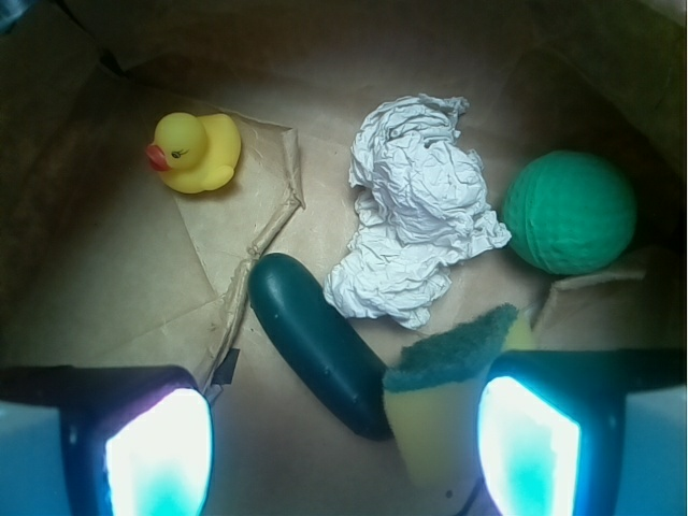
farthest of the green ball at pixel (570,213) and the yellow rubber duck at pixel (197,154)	yellow rubber duck
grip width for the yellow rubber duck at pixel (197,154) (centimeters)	3.3
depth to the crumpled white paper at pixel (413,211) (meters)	0.107
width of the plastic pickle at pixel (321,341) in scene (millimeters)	24
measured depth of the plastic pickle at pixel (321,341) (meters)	0.116
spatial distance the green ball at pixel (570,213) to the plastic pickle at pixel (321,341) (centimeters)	8.5
